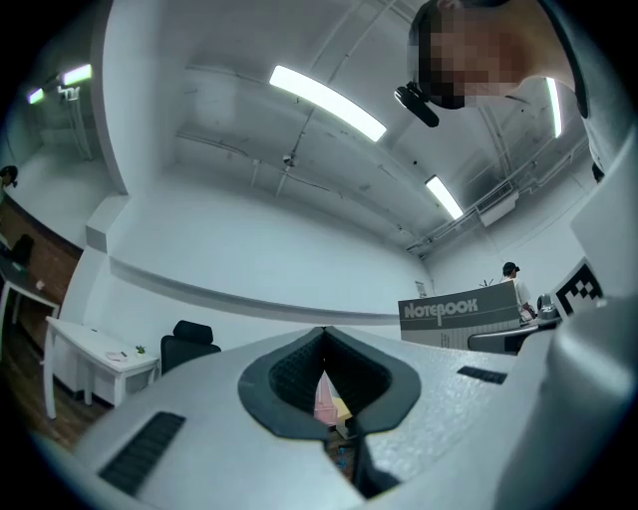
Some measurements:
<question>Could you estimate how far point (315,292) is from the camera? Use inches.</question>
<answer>I'd estimate 70 inches.</answer>
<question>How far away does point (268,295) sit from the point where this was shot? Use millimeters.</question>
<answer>It's roughly 1499 millimeters from the lens.</answer>
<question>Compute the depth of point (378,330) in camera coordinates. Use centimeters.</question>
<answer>Approximately 212 centimeters.</answer>
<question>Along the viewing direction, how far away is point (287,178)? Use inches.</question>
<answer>Maybe 82 inches.</answer>
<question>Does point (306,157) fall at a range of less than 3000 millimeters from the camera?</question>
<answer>yep</answer>
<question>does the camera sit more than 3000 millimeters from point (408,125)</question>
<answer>nope</answer>
